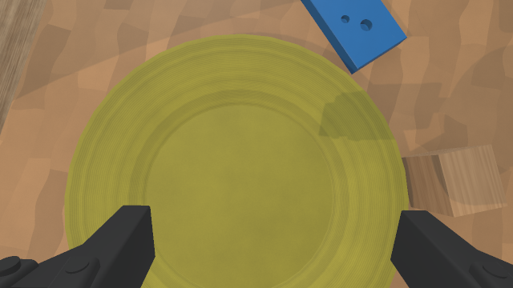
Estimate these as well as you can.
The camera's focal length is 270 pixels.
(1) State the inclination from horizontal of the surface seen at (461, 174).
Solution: Approx. 0°
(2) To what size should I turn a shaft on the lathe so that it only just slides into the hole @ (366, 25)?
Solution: Approx. 0.4 inches
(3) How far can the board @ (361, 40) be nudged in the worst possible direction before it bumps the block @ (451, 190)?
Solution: Approx. 3.0 inches
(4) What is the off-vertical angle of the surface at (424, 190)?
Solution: Approx. 0°
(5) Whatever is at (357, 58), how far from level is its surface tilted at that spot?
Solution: Approx. 1°
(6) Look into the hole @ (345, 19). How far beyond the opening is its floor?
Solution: Approx. 0.2 inches
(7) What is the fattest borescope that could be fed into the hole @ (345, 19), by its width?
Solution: Approx. 0.3 inches
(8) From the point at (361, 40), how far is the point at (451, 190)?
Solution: Approx. 4.8 inches
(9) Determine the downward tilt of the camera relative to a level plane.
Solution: Approx. 85°
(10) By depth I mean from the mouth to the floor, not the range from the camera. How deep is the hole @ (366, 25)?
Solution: Approx. 0.3 inches
